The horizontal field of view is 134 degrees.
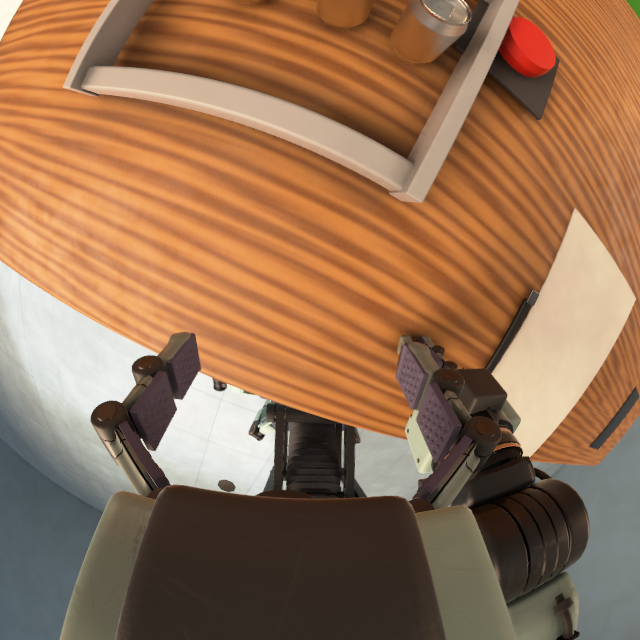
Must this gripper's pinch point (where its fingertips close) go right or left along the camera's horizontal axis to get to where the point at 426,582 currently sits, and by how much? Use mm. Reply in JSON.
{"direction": "right", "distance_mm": 21}

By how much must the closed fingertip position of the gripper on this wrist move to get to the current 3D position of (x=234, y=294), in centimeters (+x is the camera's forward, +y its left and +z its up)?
(14.4, 8.0, 4.6)

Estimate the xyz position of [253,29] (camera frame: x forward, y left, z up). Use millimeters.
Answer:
(157, 67, 292)

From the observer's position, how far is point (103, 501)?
7.124ft

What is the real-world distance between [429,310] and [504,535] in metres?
0.247

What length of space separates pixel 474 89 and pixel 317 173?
0.545 feet

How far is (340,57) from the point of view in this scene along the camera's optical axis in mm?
178

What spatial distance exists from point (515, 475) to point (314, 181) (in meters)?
0.286

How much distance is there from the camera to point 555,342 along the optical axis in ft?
1.067

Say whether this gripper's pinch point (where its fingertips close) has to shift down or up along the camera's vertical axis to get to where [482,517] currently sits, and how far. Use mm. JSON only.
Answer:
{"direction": "down", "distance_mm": 85}

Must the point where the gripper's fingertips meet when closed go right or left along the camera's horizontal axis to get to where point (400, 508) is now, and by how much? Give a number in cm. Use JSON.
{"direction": "right", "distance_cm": 2.0}

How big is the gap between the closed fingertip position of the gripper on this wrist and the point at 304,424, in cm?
72.4

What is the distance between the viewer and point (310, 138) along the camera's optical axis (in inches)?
7.03

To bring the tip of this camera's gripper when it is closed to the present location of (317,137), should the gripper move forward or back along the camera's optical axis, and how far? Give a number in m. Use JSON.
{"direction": "forward", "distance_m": 0.040}

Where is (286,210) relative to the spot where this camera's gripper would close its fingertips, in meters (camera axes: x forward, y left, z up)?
(0.109, 0.021, 0.124)

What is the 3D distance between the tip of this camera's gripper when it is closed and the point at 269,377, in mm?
205

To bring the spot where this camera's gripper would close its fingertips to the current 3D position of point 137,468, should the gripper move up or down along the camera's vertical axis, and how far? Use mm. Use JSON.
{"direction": "down", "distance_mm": 23}

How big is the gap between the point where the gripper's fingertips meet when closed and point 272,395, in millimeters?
225

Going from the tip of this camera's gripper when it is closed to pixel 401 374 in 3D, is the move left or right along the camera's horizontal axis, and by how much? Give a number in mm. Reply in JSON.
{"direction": "right", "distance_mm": 53}

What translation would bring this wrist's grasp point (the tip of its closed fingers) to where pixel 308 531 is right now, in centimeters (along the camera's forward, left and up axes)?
(-11.6, -1.0, -0.3)
